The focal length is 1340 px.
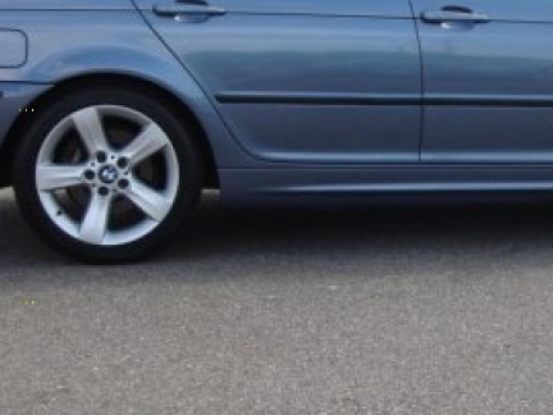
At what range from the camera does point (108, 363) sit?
13.0 ft

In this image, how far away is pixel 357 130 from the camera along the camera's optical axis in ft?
16.7

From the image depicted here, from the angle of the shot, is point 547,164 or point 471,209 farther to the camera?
point 471,209

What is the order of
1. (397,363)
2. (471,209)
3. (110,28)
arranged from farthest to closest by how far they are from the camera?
(471,209) > (110,28) > (397,363)

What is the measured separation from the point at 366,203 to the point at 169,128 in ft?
2.67

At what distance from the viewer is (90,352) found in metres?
4.06

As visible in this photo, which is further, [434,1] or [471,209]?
[471,209]

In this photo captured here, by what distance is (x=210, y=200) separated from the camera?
6.42 metres

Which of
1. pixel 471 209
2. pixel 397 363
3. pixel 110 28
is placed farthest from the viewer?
pixel 471 209

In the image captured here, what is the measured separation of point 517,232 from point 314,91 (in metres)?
1.16

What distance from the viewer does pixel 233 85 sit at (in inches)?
198

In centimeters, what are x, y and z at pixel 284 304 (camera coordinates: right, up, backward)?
(3, -33, -455)

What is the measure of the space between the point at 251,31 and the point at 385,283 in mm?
1084

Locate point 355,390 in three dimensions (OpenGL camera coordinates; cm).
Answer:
(21, -50, -365)

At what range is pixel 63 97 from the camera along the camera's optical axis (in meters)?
5.03

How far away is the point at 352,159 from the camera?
5131 millimetres

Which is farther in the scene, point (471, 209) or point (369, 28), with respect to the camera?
point (471, 209)

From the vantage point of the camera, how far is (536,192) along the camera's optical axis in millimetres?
5181

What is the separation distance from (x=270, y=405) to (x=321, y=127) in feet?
5.75

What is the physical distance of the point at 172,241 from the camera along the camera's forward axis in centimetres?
549

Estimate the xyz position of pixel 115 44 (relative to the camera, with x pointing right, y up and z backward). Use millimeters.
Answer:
(-589, 603, -4996)

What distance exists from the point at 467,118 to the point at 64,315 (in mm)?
1692

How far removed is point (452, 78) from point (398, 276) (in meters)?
0.79
